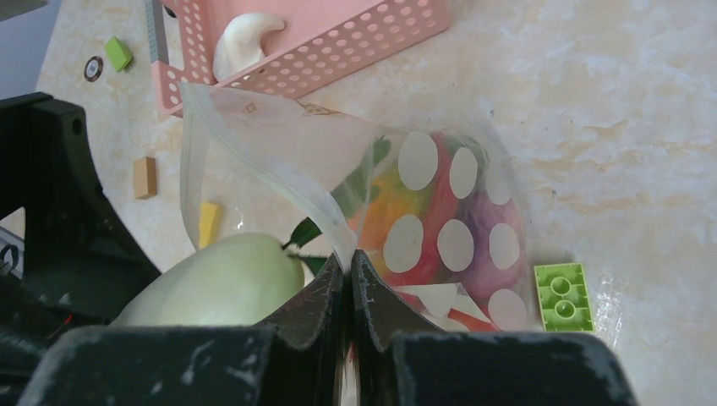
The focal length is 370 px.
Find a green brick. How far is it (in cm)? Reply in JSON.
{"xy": [563, 297], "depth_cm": 25.8}
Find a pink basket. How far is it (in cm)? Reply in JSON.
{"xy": [355, 51], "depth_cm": 33.0}
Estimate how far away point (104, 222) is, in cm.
16.9
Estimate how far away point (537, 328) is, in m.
0.27
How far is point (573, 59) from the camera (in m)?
0.29
